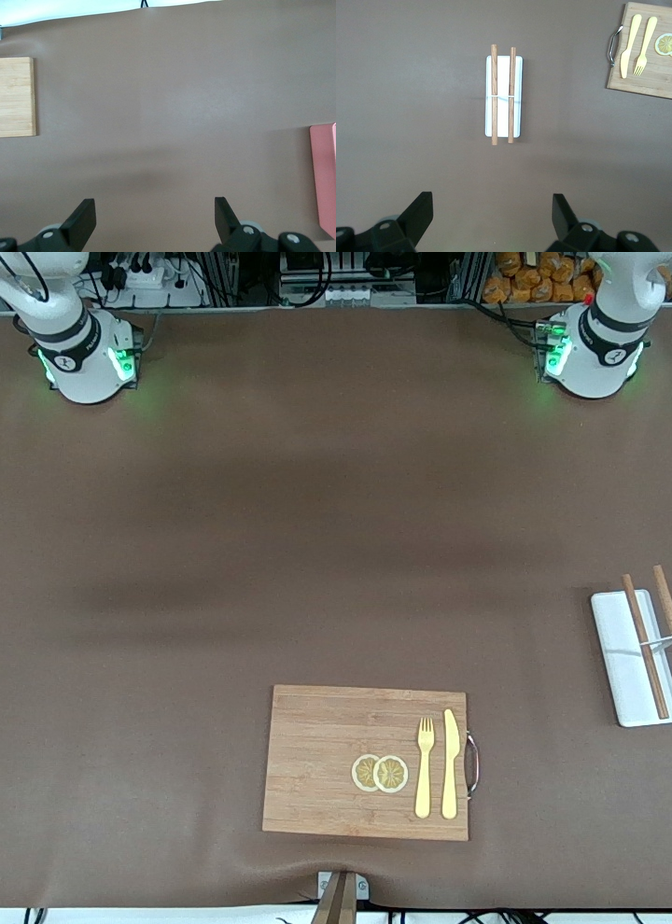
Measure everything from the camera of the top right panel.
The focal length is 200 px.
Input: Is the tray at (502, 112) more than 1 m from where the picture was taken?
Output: No.
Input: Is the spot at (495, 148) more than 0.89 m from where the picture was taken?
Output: No.
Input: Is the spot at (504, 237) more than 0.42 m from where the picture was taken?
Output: Yes.
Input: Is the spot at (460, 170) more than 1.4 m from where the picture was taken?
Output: No.
